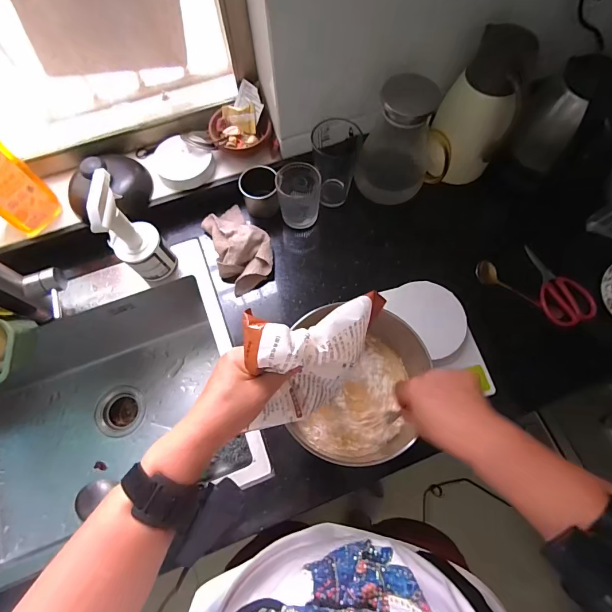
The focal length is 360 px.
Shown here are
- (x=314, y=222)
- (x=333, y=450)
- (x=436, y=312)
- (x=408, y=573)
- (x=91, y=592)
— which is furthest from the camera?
(x=314, y=222)

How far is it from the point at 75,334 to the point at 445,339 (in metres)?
0.94

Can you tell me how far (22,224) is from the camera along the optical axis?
60.7 centimetres

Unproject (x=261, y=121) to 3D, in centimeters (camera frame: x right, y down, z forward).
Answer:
(-8.2, -34.0, 66.2)

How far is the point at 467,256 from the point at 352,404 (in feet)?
1.49

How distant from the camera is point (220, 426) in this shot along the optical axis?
319 millimetres

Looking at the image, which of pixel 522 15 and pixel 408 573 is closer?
pixel 408 573

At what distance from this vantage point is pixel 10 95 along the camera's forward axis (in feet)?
2.37

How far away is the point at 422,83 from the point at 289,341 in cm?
47.2

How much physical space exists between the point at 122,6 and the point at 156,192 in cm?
26.8

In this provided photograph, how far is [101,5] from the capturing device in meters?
0.50

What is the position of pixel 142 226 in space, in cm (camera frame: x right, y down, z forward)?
(-27.5, -13.4, 60.4)

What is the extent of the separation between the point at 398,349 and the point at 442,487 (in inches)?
18.83

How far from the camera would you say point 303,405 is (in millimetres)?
409

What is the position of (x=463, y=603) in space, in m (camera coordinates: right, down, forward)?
(0.142, 0.269, 0.326)

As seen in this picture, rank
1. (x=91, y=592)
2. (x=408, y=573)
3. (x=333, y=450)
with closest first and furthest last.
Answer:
1. (x=91, y=592)
2. (x=408, y=573)
3. (x=333, y=450)

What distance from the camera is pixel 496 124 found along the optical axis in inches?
23.49

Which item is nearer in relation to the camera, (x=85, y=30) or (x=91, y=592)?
(x=91, y=592)

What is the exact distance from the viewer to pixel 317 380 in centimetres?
40.5

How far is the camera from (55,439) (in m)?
0.76

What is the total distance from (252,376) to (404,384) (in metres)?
0.18

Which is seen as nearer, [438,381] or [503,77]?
[438,381]

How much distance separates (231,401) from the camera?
0.33 m
